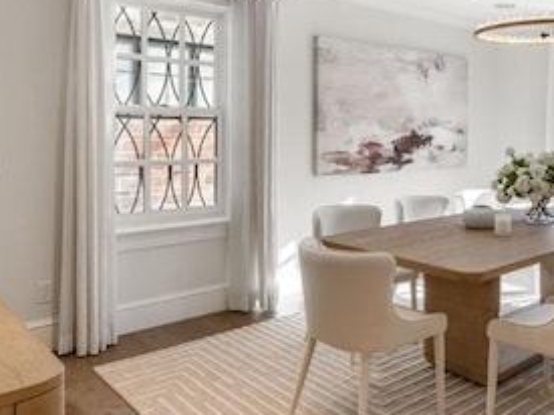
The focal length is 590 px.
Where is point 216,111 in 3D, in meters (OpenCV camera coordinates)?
(-0.44, -0.76, 4.71)

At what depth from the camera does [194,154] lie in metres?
4.69

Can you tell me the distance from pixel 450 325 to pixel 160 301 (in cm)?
217

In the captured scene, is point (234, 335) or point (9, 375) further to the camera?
point (234, 335)

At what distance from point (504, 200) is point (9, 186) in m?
3.04

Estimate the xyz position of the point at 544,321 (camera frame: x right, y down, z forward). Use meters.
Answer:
(1.29, 0.55, 2.72)

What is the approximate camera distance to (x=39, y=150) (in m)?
3.99

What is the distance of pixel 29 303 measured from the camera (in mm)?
4099

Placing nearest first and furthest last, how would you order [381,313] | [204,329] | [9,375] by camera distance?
[9,375] → [381,313] → [204,329]

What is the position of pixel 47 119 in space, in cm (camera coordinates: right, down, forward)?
(-137, -57, 398)

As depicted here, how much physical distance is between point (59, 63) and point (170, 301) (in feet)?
5.95

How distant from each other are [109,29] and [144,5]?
44cm

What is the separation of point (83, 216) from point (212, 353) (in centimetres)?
116

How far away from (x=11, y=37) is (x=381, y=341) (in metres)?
2.85

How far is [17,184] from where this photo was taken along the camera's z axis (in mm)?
3957

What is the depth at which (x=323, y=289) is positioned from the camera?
2.67 m

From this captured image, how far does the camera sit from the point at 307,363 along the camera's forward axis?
2937 millimetres

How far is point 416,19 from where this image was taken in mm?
5724

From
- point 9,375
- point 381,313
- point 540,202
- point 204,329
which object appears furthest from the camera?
point 204,329

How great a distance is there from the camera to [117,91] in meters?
4.35

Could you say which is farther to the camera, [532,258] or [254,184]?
[254,184]

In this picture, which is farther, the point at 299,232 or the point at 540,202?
the point at 299,232

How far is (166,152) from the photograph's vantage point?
15.0 feet
